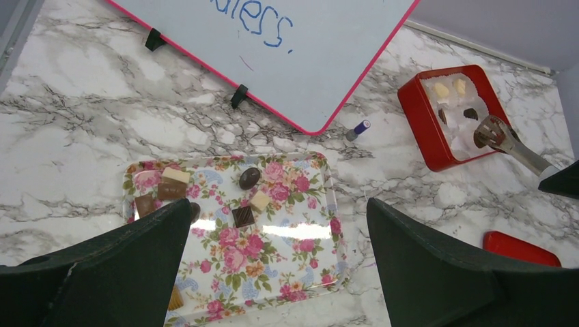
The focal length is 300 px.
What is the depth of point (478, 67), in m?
0.603
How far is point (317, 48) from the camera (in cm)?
41.1
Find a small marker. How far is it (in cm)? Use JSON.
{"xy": [356, 131], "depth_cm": 49.4}
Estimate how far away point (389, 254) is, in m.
0.116
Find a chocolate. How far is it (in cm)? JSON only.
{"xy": [250, 177], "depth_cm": 42.3}
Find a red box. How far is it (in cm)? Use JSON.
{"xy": [441, 160], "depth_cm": 52.7}
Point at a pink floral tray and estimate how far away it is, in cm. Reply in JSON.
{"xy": [270, 263], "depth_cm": 41.7}
